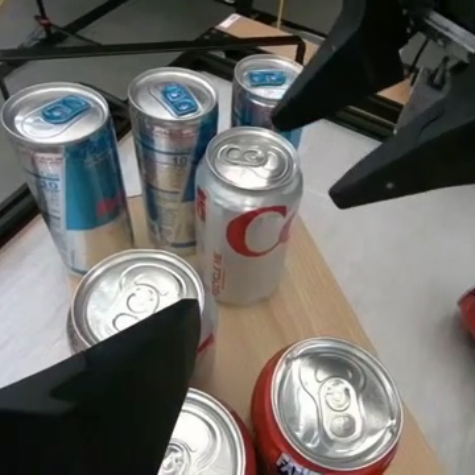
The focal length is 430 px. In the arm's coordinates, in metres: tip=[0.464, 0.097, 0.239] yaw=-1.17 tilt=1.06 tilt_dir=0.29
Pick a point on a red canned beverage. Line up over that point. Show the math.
Red canned beverage: at (326, 401)
Spot straight below the gripper: (286, 412)
Offset right in the image ≈ 0.016 m
Offset up in the image ≈ 0.004 m
Image right, in the arm's axes = (cos(yaw), sin(yaw)) = (cos(-1.17), sin(-1.17)) = (0.390, -0.921)
Image up, in the arm's axes = (-sin(yaw), cos(yaw)) = (0.921, 0.390)
Move = offset right · image right + offset up · image up = 0.016 · (0.390, -0.921) + 0.004 · (0.921, 0.390) = (0.010, -0.013) m
Goal = tip + move = (0.464, 0.097) + (0.010, -0.013) = (0.474, 0.084) m
Distance to move = √(0.010² + (-0.013)²) = 0.016 m
Lined up already (within 0.02 m)? 0.016 < 0.02, so yes
